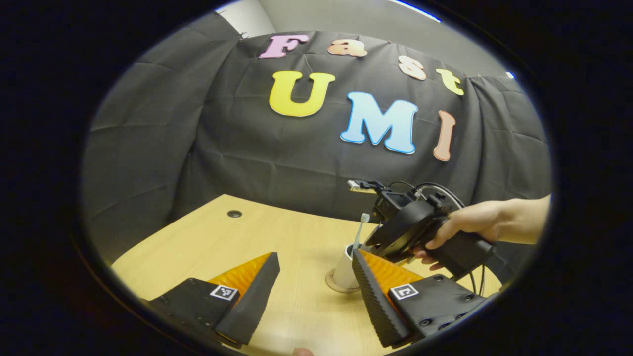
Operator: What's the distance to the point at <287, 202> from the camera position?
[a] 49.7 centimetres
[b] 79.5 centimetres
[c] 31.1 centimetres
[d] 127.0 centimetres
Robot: b
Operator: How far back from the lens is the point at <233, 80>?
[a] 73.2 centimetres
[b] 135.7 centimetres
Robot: a
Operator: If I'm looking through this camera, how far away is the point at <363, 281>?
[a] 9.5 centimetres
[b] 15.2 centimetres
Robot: a
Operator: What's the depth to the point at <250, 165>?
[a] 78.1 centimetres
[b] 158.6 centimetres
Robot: a
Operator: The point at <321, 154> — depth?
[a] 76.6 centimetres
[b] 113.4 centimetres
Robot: a
